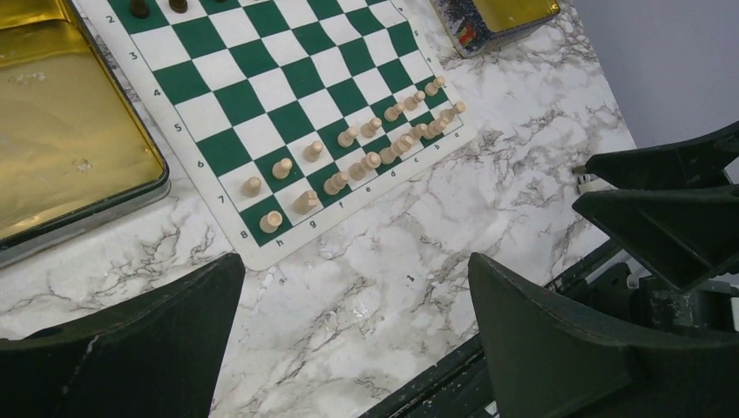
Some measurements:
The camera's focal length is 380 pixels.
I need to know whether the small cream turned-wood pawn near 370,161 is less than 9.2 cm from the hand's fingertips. nope
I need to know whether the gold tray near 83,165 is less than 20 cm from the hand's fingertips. nope
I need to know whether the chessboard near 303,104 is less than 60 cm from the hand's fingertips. yep
